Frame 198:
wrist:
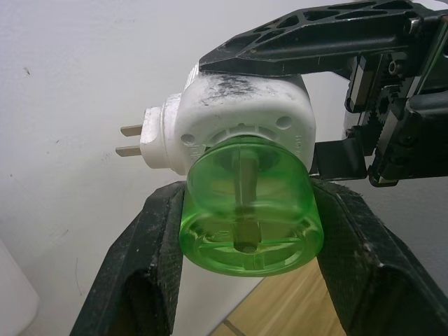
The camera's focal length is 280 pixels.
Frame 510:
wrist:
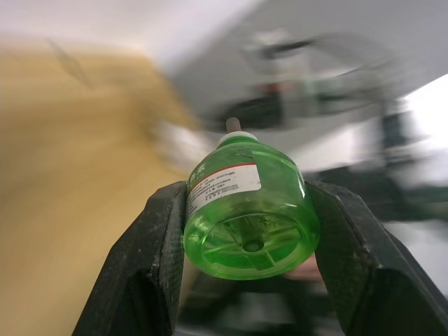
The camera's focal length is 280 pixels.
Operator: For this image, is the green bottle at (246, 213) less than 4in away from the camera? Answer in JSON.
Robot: {"value": true}
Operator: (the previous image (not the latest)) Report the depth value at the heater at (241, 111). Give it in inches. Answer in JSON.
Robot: {"value_in": 3}
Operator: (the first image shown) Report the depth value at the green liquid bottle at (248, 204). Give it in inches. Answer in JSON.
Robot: {"value_in": 3}
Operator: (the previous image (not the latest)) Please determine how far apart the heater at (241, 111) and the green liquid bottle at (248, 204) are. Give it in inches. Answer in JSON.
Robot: {"value_in": 1}
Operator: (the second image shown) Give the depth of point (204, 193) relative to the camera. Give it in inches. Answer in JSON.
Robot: {"value_in": 3}
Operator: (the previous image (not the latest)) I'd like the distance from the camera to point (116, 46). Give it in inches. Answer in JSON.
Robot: {"value_in": 8}
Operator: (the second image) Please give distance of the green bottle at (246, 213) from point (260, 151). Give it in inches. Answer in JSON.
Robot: {"value_in": 1}
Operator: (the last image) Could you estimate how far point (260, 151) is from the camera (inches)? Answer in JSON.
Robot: {"value_in": 4}
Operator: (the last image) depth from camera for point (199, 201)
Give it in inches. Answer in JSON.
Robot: {"value_in": 3}
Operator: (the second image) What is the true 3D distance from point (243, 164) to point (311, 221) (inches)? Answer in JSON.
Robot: {"value_in": 1}
